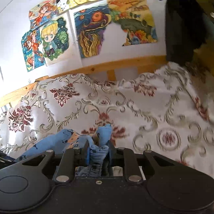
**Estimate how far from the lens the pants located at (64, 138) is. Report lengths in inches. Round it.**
~10in

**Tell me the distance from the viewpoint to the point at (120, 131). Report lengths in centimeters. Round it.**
~38cm

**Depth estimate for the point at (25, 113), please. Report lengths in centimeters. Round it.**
~47cm

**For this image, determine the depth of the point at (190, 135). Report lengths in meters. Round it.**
~0.25m

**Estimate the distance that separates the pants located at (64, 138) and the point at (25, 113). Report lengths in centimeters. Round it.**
~34cm

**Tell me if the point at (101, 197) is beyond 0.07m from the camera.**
no

